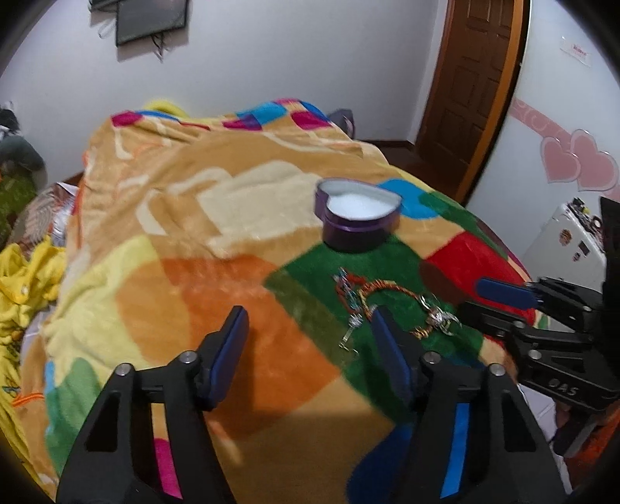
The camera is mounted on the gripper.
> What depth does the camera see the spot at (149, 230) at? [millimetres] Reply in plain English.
Somewhere near 216 millimetres.
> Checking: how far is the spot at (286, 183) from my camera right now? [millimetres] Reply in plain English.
It's about 318 millimetres away.
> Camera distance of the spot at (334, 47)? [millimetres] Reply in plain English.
Around 1131 millimetres.
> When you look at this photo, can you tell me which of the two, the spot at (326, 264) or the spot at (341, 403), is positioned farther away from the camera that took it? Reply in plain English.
The spot at (326, 264) is farther.
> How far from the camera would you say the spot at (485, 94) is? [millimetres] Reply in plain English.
I'd say 1103 millimetres.
